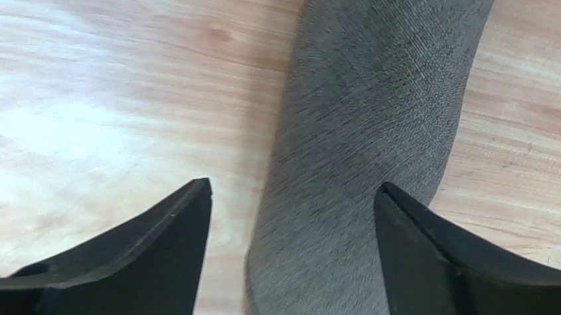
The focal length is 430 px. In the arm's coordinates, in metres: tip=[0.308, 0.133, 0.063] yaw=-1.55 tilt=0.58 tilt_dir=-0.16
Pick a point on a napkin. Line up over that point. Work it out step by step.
Napkin: pixel (376, 101)
Going straight down, the gripper lands at: (281, 153)
Gap right in the picture ≈ 0.038 m
Gap up in the picture ≈ 0.023 m
Picture right, in the arm's axes = (cos(yaw), sin(yaw)) = (cos(-1.55), sin(-1.55)) = (0.021, -1.000)
Picture up, in the arm's axes = (-sin(yaw), cos(yaw)) = (1.000, 0.021)
Move = gap right × picture right + gap up × picture up = 0.038 × (0.021, -1.000) + 0.023 × (1.000, 0.021) = (0.024, -0.038) m
Target = tip + move = (0.308, 0.133) + (0.024, -0.038) = (0.332, 0.095) m
Length of the move = √(0.024² + (-0.038)²) = 0.045 m
Lined up already (within 0.02 m)? 0.045 ≥ 0.02, so no
